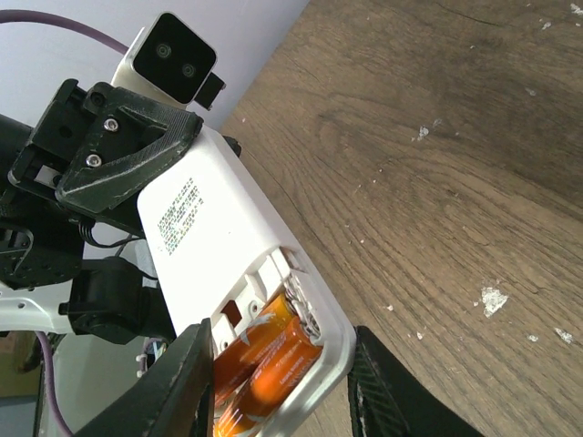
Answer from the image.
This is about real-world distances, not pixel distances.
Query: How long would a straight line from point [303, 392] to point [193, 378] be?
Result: 2.7cm.
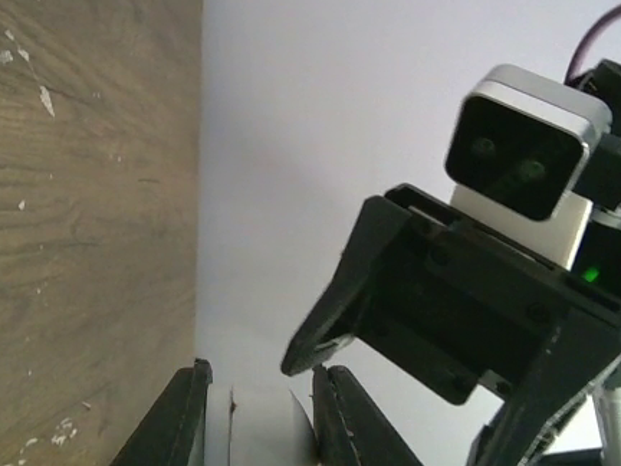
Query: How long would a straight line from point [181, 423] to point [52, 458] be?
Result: 35.6cm.
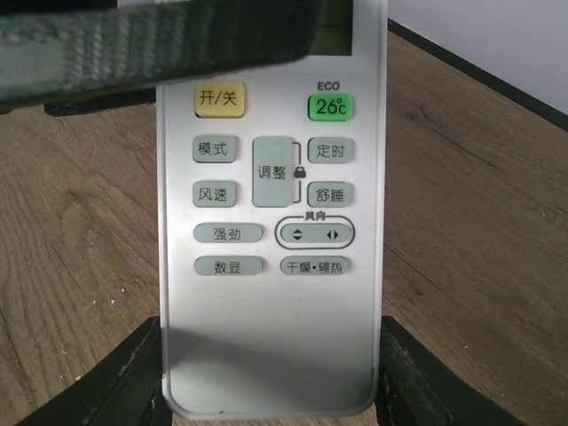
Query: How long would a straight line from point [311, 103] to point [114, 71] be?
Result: 4.4cm.
